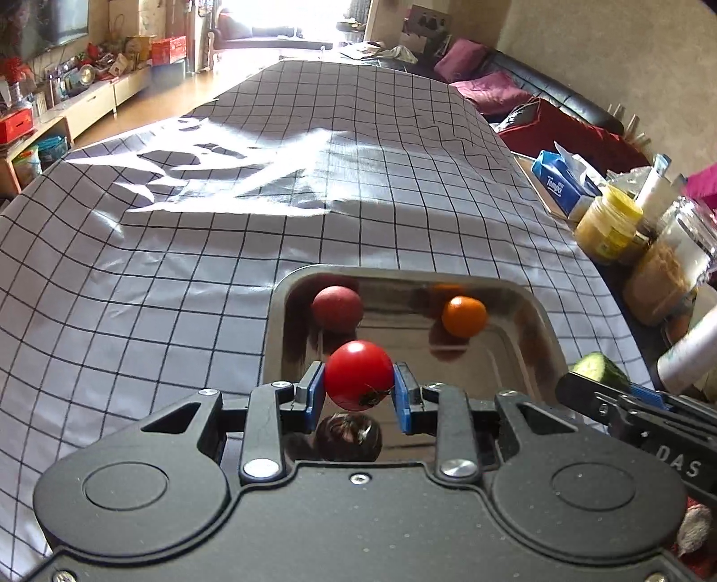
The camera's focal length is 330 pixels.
> Which is closest to the camera between point (88,394) and point (569,163)? Reply in plain English.
When point (88,394) and point (569,163) are compared by distance to the camera, the closer is point (88,394).
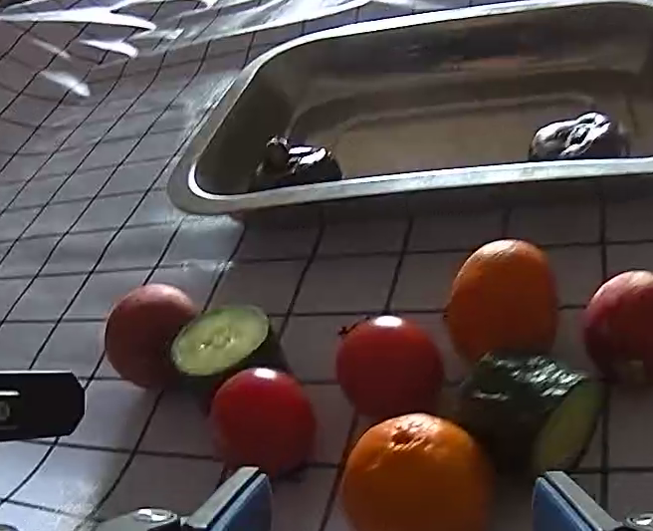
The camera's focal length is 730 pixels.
> Which is closest to the camera between point (203,432) and point (334,123)? Reply in plain English.
When point (203,432) and point (334,123) are compared by distance to the camera, the closer is point (203,432).
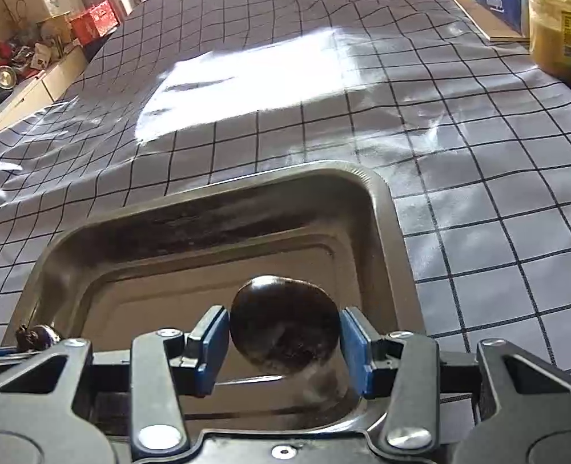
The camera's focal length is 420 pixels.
> Which is closest to the camera between point (319,104) and point (328,56)? Reply in plain English.
When point (319,104) and point (328,56) are compared by distance to the camera, the closer is point (319,104).
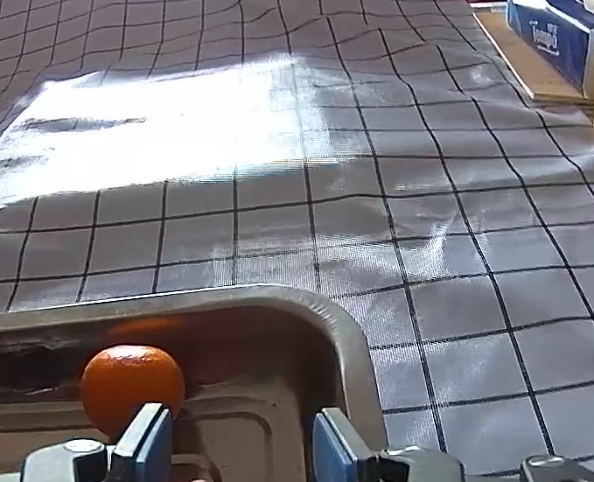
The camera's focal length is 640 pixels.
> Which is closest to the camera between point (151,387) and point (401,180)? Reply in plain English.
When point (151,387) and point (401,180) are compared by distance to the camera, the closer is point (151,387).
